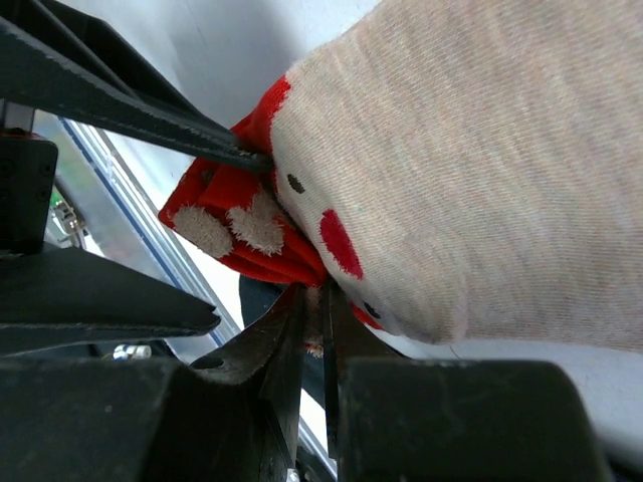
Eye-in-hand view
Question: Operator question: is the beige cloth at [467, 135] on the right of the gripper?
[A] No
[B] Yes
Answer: B

